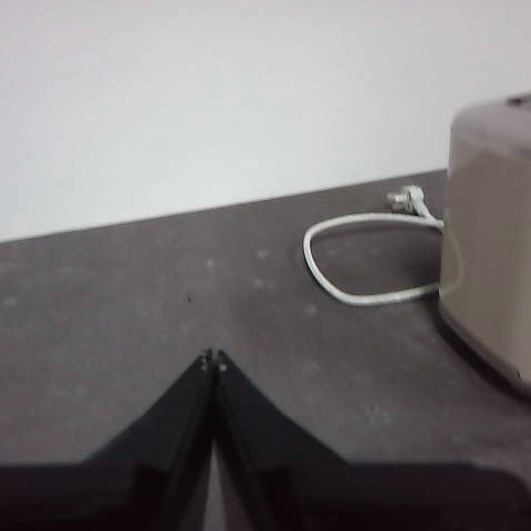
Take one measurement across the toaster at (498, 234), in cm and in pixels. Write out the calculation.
Physical span ≈ 18.9 cm
Edges: (498, 101), (498, 372)
Apparent span = 372 - 101 = 271 px
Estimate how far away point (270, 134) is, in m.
0.75
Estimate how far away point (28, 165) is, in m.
0.73
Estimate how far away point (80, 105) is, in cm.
70.0
